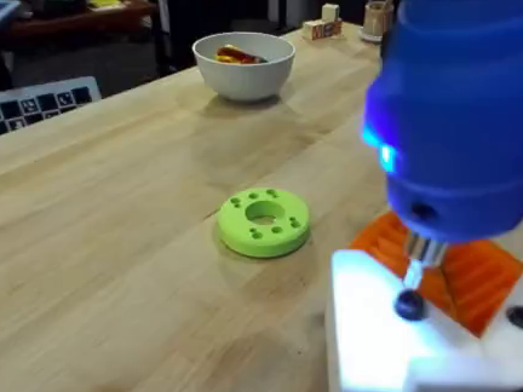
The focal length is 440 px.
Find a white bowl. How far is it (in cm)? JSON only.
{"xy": [245, 81], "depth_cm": 61.4}
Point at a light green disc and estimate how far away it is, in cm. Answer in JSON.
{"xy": [264, 220], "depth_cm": 43.9}
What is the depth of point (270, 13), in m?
2.569
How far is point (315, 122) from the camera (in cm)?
62.9
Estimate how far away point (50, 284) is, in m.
0.366
